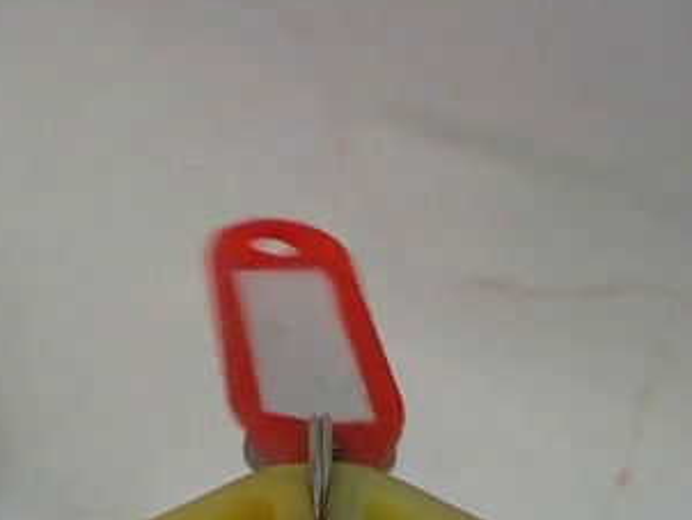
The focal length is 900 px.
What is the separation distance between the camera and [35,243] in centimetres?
19.7

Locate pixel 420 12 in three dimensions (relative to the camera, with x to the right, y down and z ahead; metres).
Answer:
(0.015, -0.049, 0.177)

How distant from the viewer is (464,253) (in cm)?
17.6

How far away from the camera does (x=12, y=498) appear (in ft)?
0.653

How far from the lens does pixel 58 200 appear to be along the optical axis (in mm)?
196

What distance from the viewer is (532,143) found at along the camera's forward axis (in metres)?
0.172

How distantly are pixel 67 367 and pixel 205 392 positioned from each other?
0.106 feet

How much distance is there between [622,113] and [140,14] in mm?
102

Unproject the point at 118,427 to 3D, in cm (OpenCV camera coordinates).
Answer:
(-4.9, 3.5, 19.3)

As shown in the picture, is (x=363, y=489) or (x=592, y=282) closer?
(x=363, y=489)

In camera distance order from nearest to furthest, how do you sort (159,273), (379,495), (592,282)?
(379,495), (592,282), (159,273)

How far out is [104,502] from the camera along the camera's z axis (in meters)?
0.194

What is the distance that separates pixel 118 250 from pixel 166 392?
0.105 feet

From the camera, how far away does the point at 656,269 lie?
0.550ft

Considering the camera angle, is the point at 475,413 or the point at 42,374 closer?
the point at 475,413

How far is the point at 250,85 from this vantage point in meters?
0.185

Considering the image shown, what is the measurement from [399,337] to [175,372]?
0.048 meters
